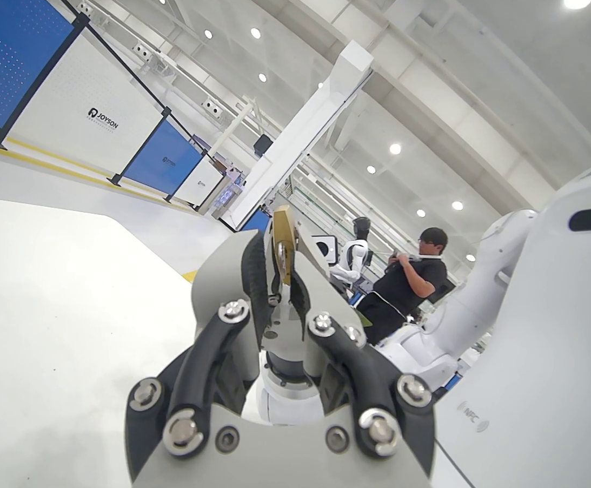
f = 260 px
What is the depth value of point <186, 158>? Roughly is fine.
Close to 4.22 m.
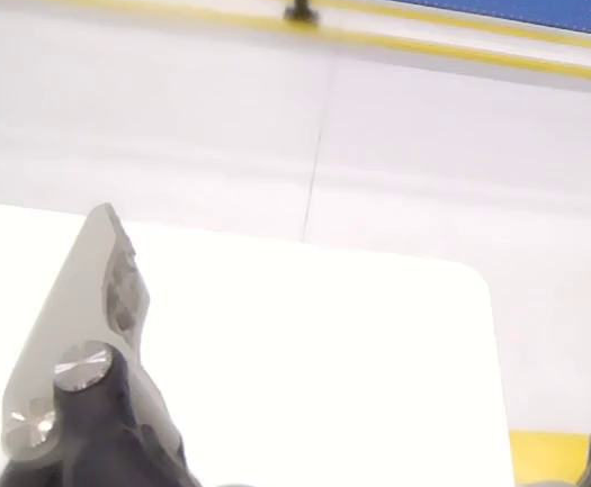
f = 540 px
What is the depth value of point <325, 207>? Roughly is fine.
Close to 1.40 m.
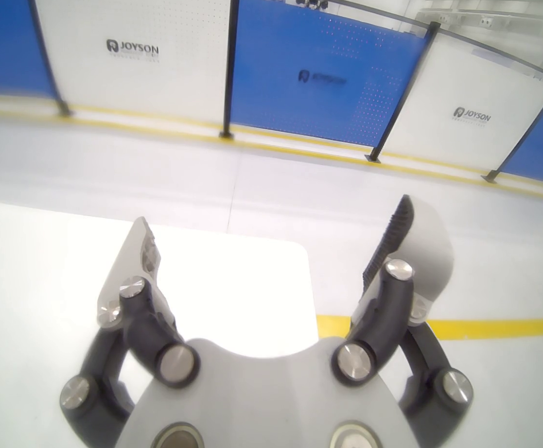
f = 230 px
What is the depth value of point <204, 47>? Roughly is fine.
Close to 1.60 m.
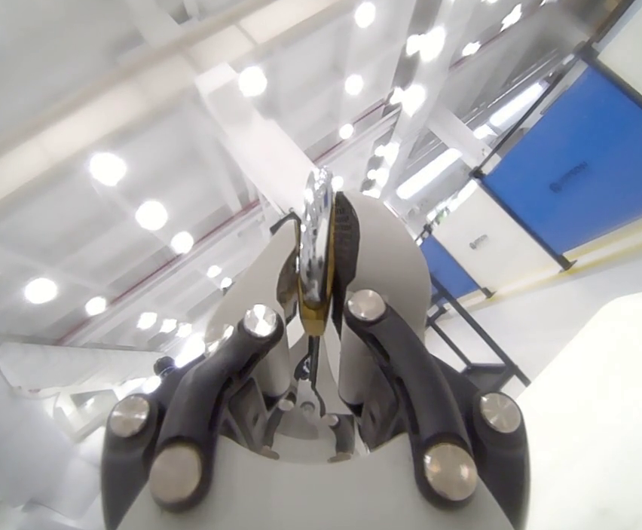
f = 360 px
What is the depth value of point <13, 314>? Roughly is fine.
Close to 4.07 m.
